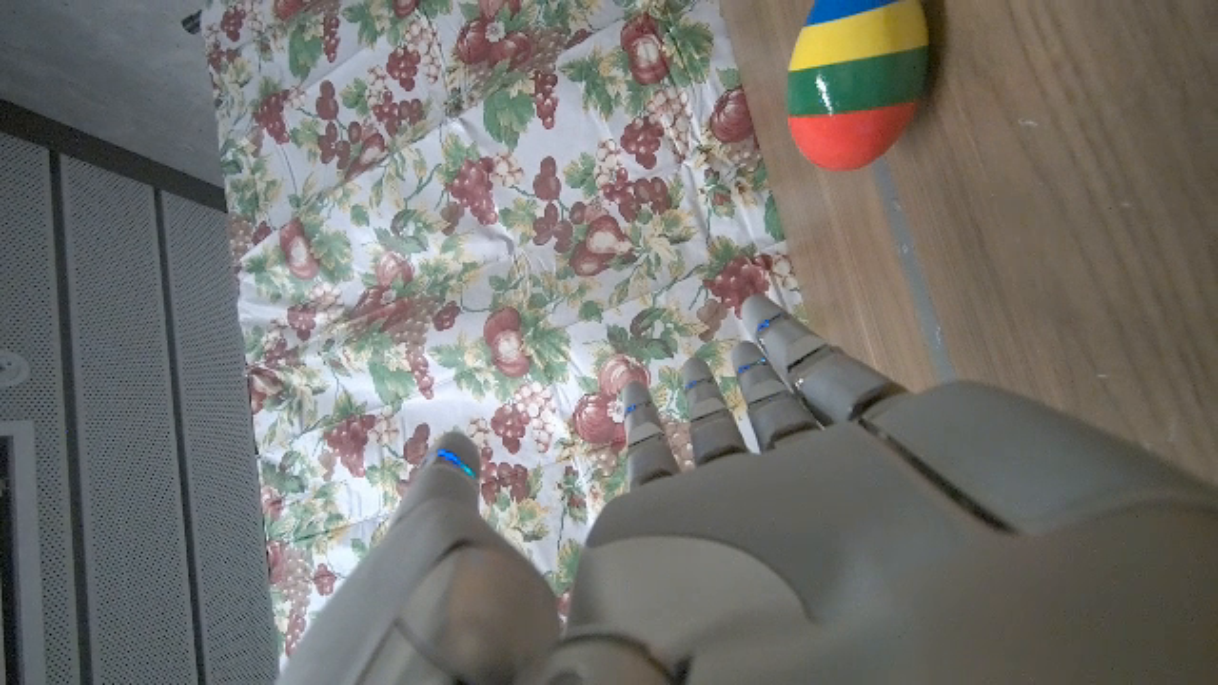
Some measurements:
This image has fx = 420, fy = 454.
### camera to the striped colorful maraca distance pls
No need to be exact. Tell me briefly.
Maybe 174 millimetres.

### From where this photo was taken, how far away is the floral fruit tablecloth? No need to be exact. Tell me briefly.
Somewhere near 638 millimetres.

